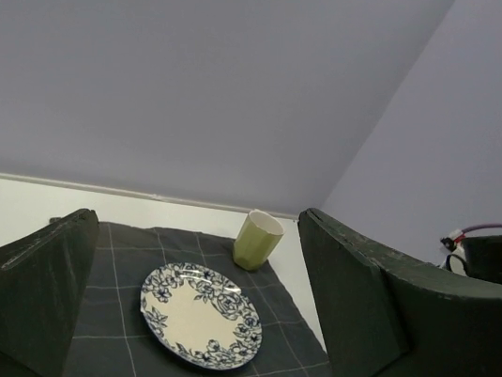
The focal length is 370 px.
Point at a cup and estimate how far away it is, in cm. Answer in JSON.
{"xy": [261, 233], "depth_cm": 73.7}
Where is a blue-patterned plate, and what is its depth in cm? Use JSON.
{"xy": [196, 311], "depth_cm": 61.2}
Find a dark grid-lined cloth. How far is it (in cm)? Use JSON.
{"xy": [114, 355], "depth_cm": 48.6}
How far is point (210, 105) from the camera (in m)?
0.835
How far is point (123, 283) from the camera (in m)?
0.598
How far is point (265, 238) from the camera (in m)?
0.740
